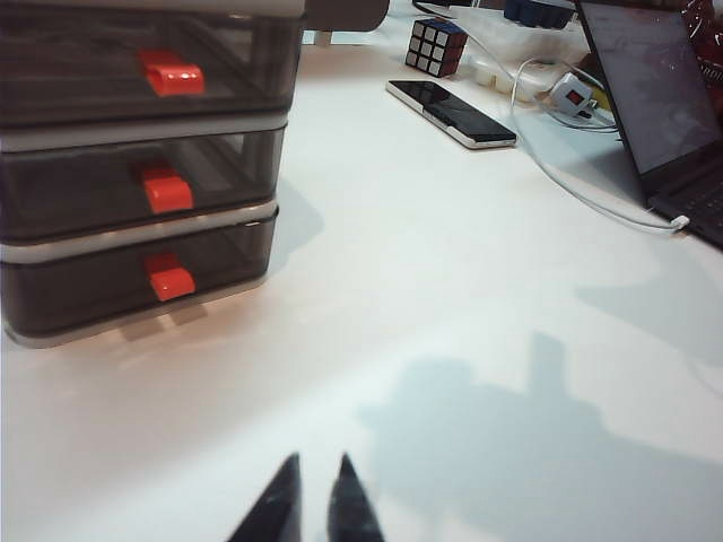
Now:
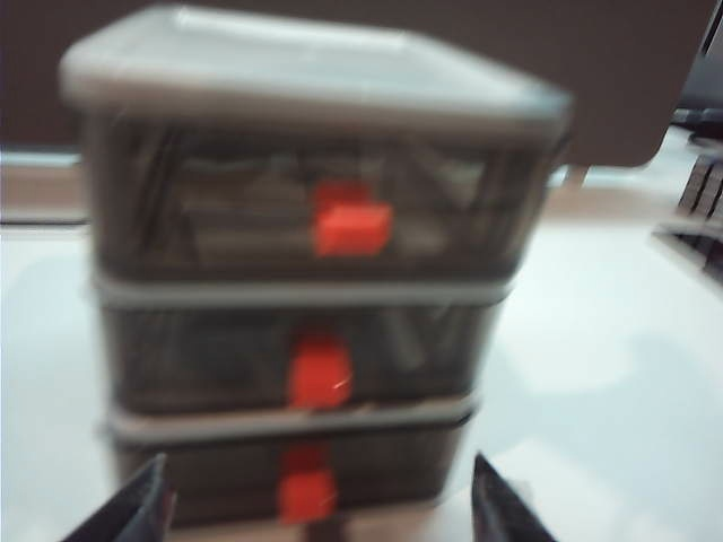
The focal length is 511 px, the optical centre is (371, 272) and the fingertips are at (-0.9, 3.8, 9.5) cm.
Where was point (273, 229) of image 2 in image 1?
[110, 83]
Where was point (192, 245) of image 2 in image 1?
[48, 100]
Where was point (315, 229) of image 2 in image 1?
[144, 81]
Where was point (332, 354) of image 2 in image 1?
[171, 175]
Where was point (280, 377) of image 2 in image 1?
[132, 199]
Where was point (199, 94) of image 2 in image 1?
out of view
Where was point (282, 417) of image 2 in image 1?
[144, 227]
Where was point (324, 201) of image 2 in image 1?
[145, 60]
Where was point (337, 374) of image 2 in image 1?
[178, 189]
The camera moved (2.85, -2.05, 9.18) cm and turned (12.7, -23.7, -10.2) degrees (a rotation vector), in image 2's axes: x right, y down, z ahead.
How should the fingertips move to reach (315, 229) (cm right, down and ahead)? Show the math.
In image 1: (144, 81)
Lens distortion: small
Without the rotation = (144, 81) rotated by (-12.7, 23.7, 10.2) degrees = (397, 198)
Parallax in x = 397 − 315 = 82 px
Pixels from centre = 397 − 371 = 26 px
Depth = (focal length × move right − pixels from centre × move ahead) ÷ parallax = (511 × 2.85 − 26 × 9.18) ÷ 82 = (1456.35 − 238.68) ÷ 82 = 1217.67 ÷ 82 = 14.8 cm
Right of the camera = (x − centre x) × depth ÷ focal length = (315 − 371) × 14.8 ÷ 511 = -1.6 cm
Down from the camera = (y − centre y) × depth ÷ focal length = (229 − 272) × 14.8 ÷ 511 = -1.2 cm
From the fingertips = (right, down, depth) − fingertips = (-1.6, -1.2, 14.8) − (-0.9, 3.8, 9.5) = (-0.7, -5.0, 5.3) cm
Between the fingers? no
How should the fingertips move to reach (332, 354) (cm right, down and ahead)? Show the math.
In image 1: (171, 175)
Lens distortion: small
Without the rotation = (171, 175) rotated by (-12.7, 23.7, 10.2) degrees = (402, 280)
Parallax in y = 280 − 354 = -74 px
Pixels from centre = 280 − 272 = 8 px
Depth = (focal length × move down − pixels from centre × move ahead) ÷ parallax = (511 × (-2.05) − 8 × 9.18) ÷ (-74) = (-1047.55 − 73.44) ÷ (-74) = -1120.99 ÷ (-74) = 15.1 cm
Right of the camera = (x − centre x) × depth ÷ focal length = (332 − 371) × 15.1 ÷ 511 = -1.2 cm
Down from the camera = (y − centre y) × depth ÷ focal length = (354 − 272) × 15.1 ÷ 511 = 2.4 cm
From the fingertips = (right, down, depth) − fingertips = (-1.2, 2.4, 15.1) − (-0.9, 3.8, 9.5) = (-0.3, -1.4, 5.6) cm
Between the fingers? no
